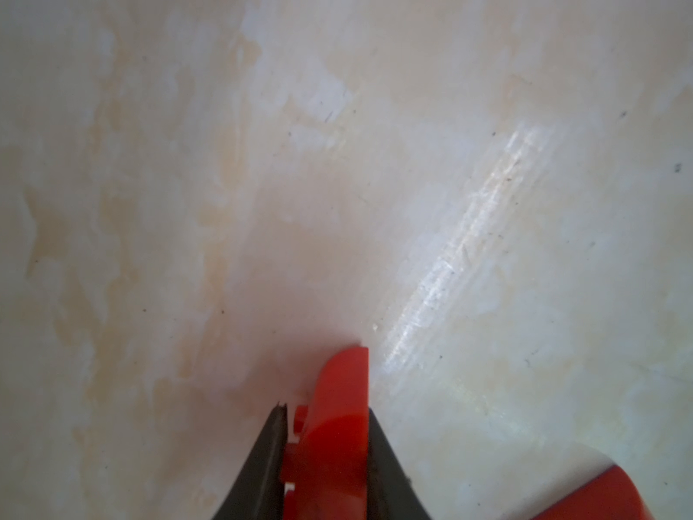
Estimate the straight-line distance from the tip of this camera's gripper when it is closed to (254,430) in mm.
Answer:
31

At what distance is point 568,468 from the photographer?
125 millimetres

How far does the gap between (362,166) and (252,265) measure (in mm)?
47

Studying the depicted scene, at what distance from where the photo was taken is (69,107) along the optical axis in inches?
3.15

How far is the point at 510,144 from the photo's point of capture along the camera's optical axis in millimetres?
97

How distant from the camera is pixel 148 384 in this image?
0.10m

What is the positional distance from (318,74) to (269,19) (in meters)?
0.02

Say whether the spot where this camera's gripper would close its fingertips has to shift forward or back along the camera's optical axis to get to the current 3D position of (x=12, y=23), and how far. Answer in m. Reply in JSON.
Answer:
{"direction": "back", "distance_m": 0.020}

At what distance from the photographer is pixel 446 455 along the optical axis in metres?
0.12

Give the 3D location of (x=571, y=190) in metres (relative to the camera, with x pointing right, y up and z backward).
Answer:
(0.073, 0.021, -0.102)

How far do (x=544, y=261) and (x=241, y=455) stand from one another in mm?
128

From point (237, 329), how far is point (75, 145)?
0.07m

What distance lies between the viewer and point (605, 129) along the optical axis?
99mm

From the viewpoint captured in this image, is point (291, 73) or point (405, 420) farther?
point (405, 420)

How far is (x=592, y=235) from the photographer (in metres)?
0.11

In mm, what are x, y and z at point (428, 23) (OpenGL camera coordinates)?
(24, 65, -87)

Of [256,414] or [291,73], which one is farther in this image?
[256,414]

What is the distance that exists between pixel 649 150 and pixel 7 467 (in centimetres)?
24.9

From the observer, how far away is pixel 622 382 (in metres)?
0.12

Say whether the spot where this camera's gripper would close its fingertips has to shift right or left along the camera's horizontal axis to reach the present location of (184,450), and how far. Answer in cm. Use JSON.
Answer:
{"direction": "left", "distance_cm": 5.2}

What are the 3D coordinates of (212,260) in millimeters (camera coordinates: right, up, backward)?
(-45, 0, -94)

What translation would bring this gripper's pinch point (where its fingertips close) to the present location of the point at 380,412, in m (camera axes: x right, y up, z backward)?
(0.022, -0.004, -0.017)

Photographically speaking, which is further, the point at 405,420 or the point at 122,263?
the point at 405,420

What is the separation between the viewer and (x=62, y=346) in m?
0.09

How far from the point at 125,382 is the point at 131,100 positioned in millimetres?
89
